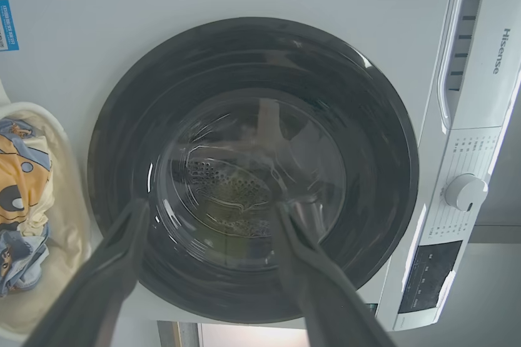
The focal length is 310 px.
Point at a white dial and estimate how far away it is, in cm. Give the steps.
Position in the image: (467, 189)
Opposite edges: (457, 208), (474, 176)
Apparent span = √((474 − 457)² + (208 − 176)²) = 36 px
Physical span ≈ 5.8 cm
Distance from the camera = focal length × physical span / apparent span = 310 × 5.8 / 36 = 49.9 cm
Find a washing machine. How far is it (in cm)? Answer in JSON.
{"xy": [306, 87], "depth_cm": 42.2}
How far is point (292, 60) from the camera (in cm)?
40.3
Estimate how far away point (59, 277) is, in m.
0.495
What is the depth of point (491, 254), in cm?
144.3
